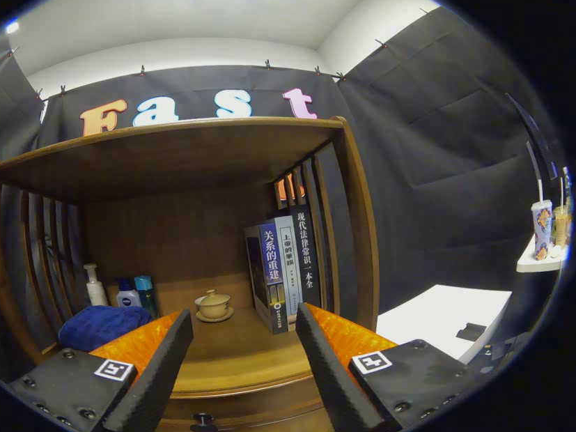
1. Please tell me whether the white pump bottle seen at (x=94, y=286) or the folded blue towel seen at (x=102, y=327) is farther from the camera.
the white pump bottle
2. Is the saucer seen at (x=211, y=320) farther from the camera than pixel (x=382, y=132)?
no
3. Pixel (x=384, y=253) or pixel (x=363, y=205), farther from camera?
pixel (x=384, y=253)
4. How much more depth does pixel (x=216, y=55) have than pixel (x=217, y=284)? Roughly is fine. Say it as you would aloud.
seventeen inches
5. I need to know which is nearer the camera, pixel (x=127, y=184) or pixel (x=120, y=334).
pixel (x=120, y=334)
